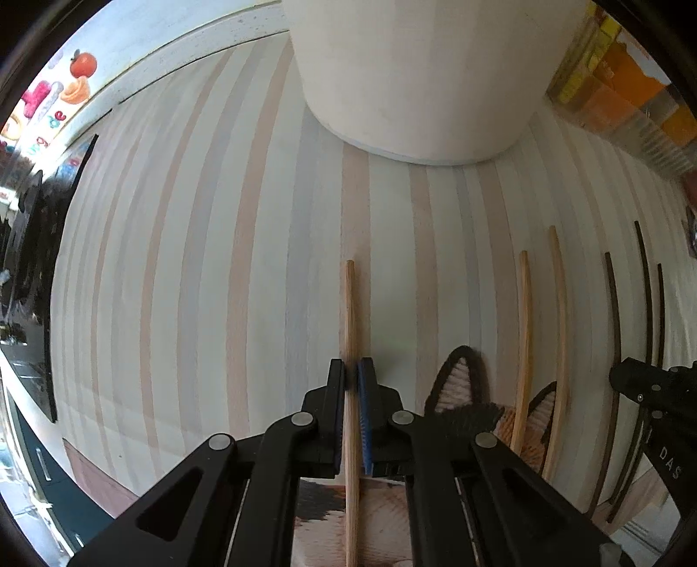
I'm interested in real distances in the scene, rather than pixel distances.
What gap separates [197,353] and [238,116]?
0.171 metres

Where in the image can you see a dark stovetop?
(26,244)

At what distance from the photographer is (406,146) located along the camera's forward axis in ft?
0.403

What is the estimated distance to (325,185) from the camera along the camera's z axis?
14.0cm

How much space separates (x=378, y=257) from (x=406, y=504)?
13.8cm

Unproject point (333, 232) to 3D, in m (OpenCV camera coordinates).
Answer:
(-0.010, -0.034, 0.136)

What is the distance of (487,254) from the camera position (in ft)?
0.421

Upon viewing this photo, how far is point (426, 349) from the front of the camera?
0.126 meters

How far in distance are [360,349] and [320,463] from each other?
7.0cm

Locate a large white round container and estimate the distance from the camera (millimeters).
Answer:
[418, 79], 78 millimeters

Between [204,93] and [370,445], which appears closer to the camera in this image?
[370,445]

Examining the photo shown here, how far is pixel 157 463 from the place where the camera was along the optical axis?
12.9cm

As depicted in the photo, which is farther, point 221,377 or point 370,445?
point 221,377

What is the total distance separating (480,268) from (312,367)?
0.101 metres

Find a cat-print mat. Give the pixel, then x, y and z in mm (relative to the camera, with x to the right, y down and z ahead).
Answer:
(458, 393), at (54, 49, 121)

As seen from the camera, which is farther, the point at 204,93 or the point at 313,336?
the point at 204,93

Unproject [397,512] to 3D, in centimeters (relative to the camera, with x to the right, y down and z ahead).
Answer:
(2.6, 12.3, 11.4)

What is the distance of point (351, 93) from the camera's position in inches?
3.85

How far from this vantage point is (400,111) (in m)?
0.099

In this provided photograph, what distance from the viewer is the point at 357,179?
0.456ft

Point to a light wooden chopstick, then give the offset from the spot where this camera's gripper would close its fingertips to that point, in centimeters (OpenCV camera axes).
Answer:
(350,314), offset (-0.1, -2.6, -0.1)
